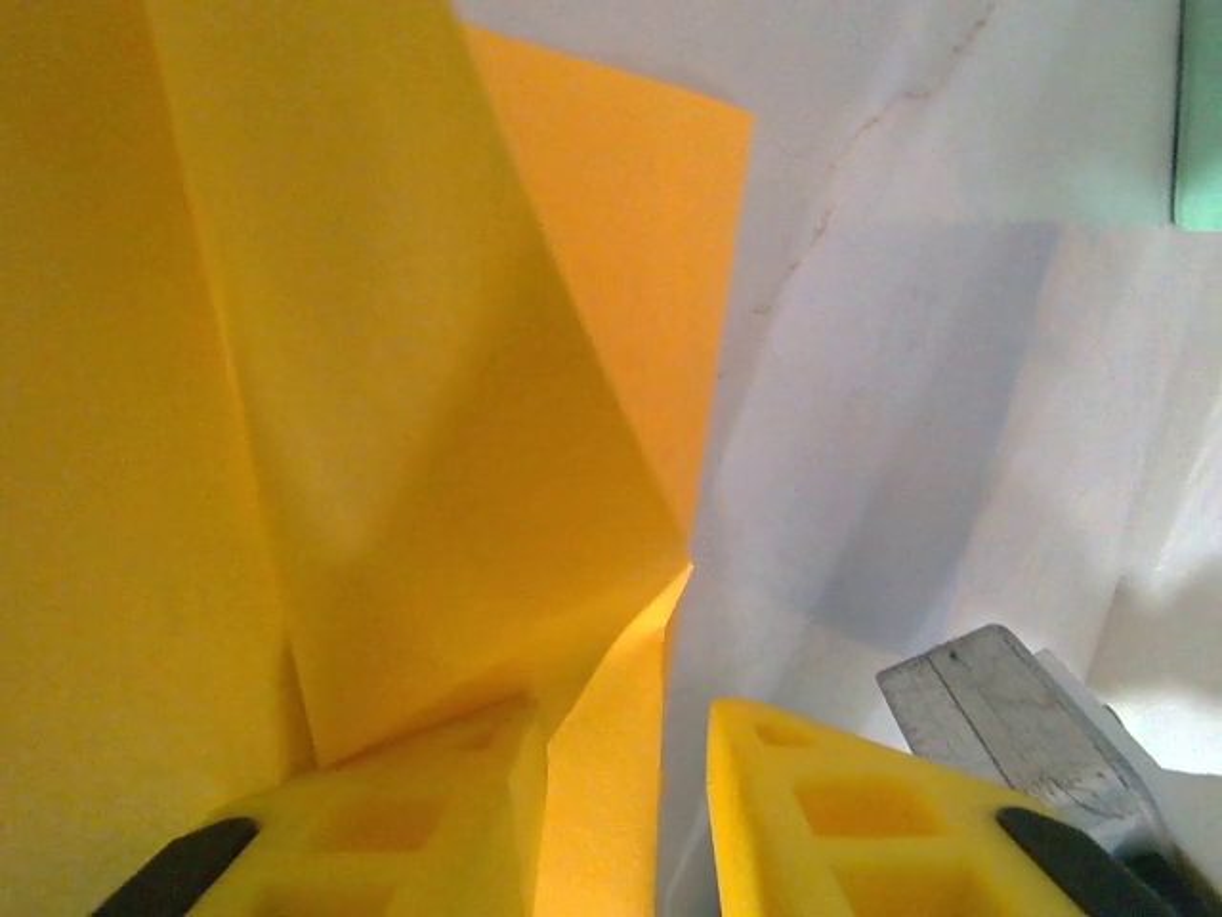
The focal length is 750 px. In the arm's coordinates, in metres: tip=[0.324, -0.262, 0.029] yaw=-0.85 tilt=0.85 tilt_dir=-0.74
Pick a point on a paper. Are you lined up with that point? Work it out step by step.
Paper: pixel (384, 383)
Going straight down, the gripper lands at: (581, 710)
Gap right in the picture ≈ -0.022 m
Gap up in the picture ≈ 0.050 m
Picture right, in the arm's axes = (cos(yaw), sin(yaw)) = (cos(-0.85), sin(-0.85)) = (0.660, -0.751)
Picture up, in the arm's axes = (-sin(yaw), cos(yaw)) = (0.751, 0.660)
Move = gap right * picture right + gap up * picture up = -0.022 * (0.660, -0.751) + 0.050 * (0.751, 0.660) = (0.023, 0.050) m
Goal = tip + move = (0.324, -0.262) + (0.023, 0.050) = (0.347, -0.212) m
Distance to move = sqrt(0.023^2 + 0.050^2) = 0.055 m
Lined up (within 0.02 m)? 0.055 >= 0.02, so no
